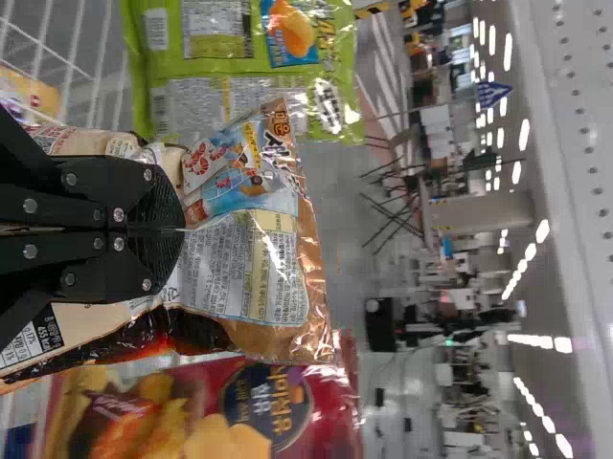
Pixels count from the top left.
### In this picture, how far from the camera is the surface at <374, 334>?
3.848 m.

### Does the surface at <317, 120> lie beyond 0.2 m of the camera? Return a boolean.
True

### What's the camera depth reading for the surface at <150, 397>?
0.282 m.

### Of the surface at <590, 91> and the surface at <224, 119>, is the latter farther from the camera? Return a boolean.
True

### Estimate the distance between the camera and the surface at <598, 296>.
0.253 m.

